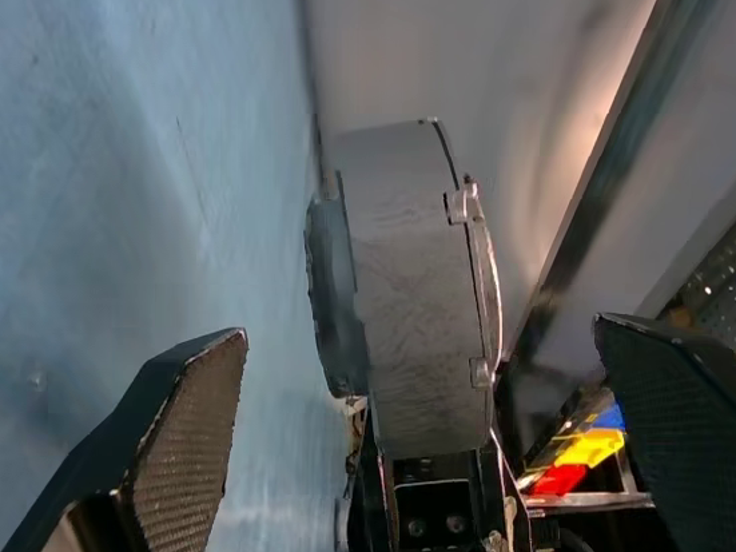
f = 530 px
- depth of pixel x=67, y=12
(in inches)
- 5.2 in from the camera.
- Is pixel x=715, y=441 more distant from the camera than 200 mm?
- No
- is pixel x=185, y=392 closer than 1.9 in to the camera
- No
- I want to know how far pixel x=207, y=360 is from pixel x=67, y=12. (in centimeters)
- The distance is about 10.6 cm.
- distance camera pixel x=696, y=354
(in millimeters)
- About 77 mm from the camera.
